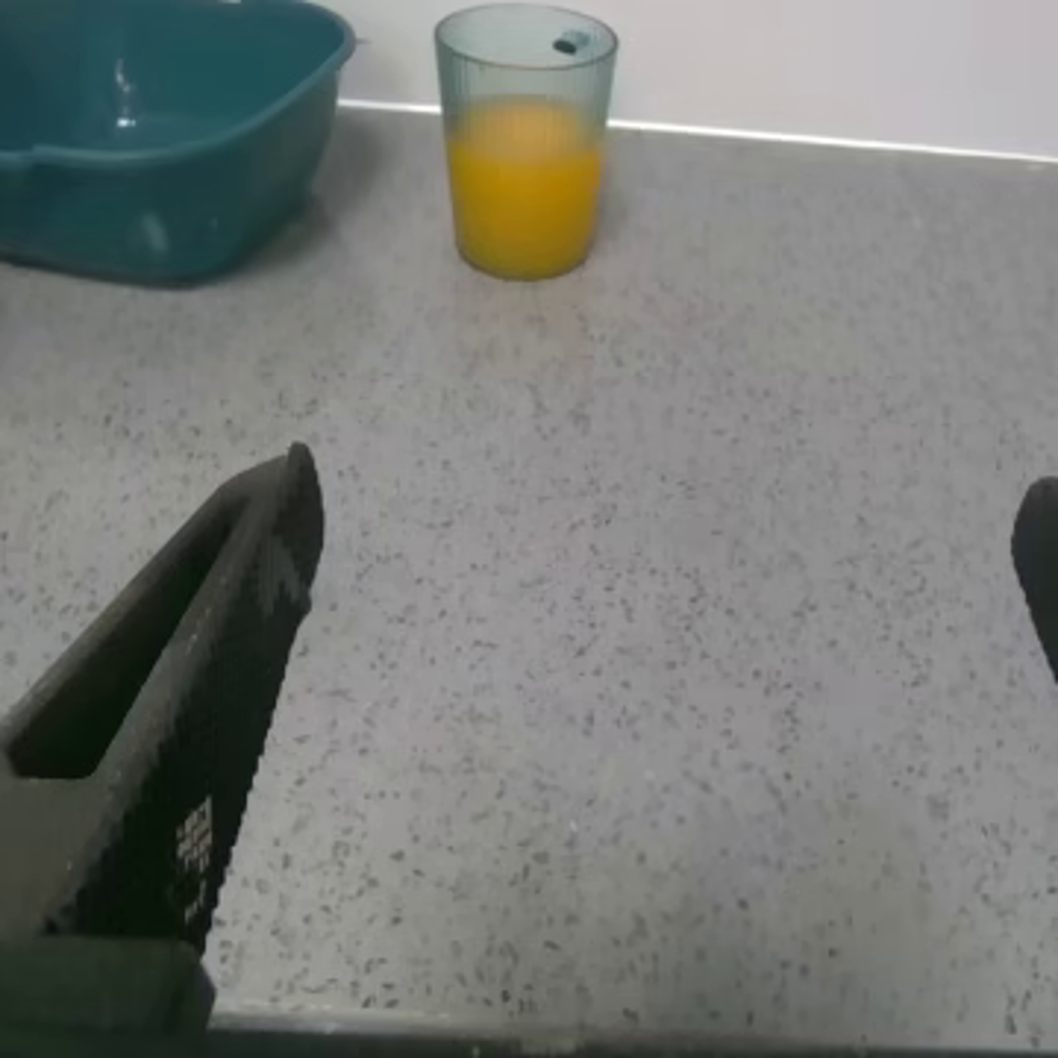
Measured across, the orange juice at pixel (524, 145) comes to 7.0 cm.
